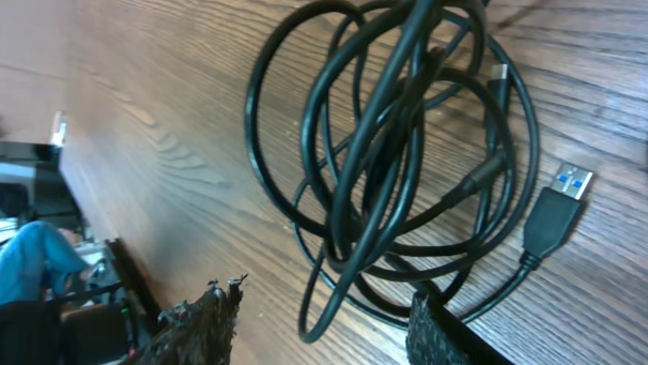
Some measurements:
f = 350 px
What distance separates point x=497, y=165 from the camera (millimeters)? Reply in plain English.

It's about 157 mm away.

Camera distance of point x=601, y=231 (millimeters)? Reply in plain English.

Roughly 141 mm.

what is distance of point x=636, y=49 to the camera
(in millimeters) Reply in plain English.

I'd say 133 mm.

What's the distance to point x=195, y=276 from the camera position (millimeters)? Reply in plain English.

Somewhere near 369 mm.

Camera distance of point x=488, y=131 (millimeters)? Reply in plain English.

167 mm, roughly.

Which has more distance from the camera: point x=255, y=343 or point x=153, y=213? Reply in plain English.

Point x=153, y=213 is farther.

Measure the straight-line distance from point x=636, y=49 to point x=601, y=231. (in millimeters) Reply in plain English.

It's about 73 mm.

